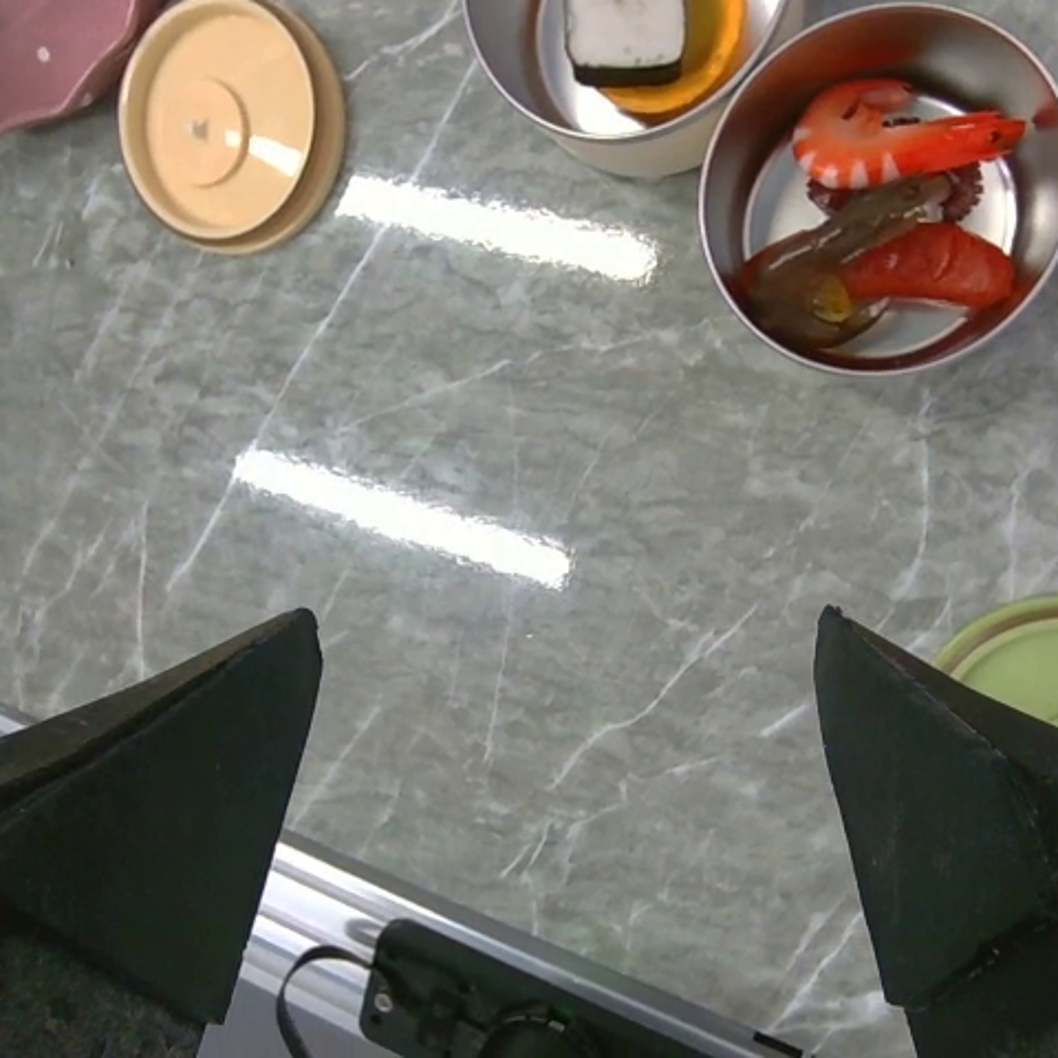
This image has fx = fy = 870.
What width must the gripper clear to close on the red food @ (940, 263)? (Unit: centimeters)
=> Around 2.5 centimeters.
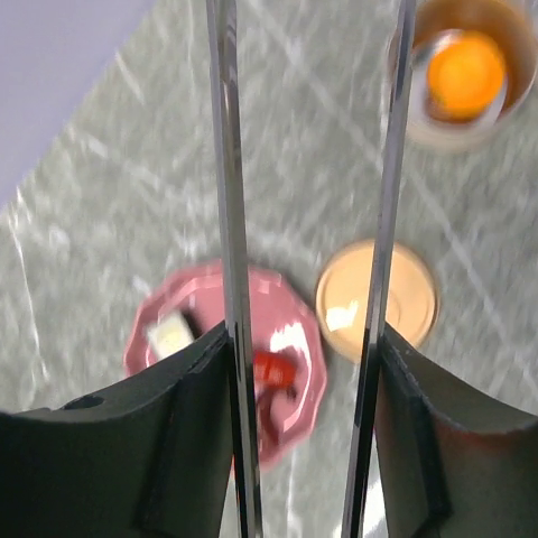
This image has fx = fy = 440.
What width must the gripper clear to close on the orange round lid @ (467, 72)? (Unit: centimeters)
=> Around 6.8 centimeters.
